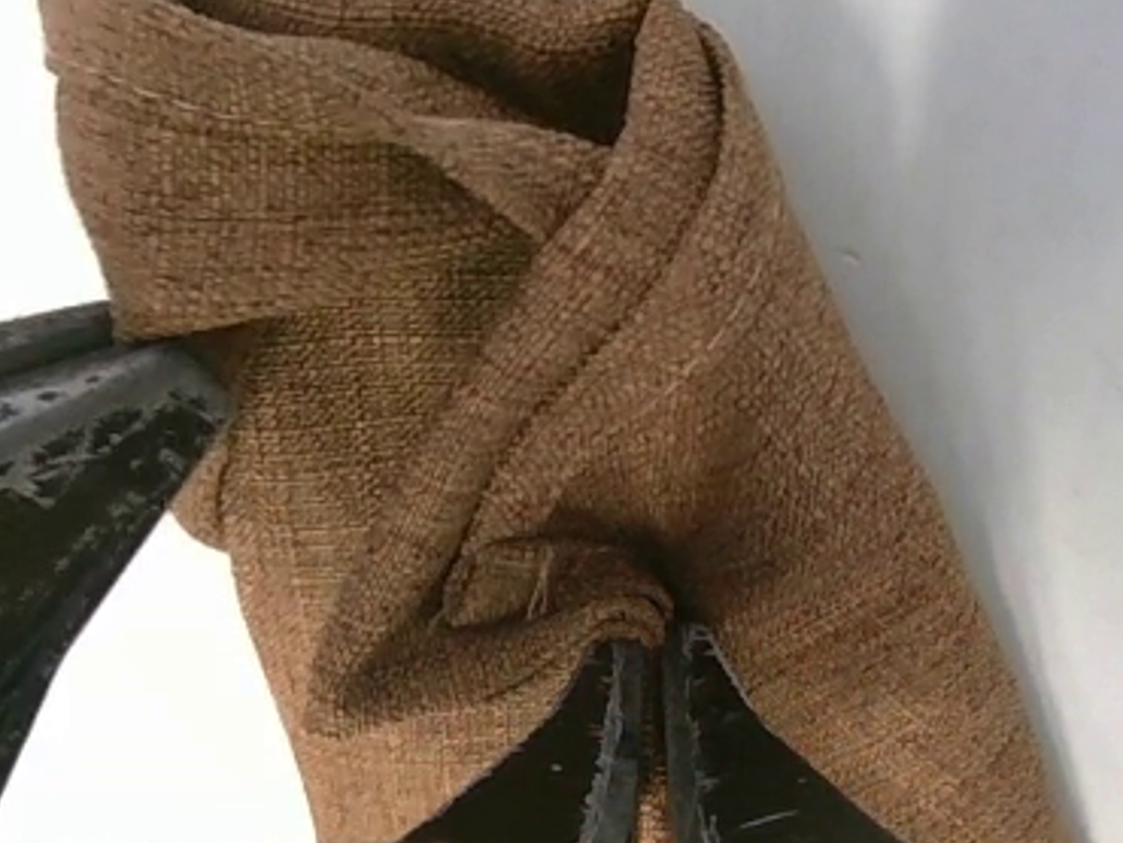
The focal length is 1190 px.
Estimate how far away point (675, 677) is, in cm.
11.8
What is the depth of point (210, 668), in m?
0.25
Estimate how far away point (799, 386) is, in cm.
13.6
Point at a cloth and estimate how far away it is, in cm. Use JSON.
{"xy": [459, 213], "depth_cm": 12.7}
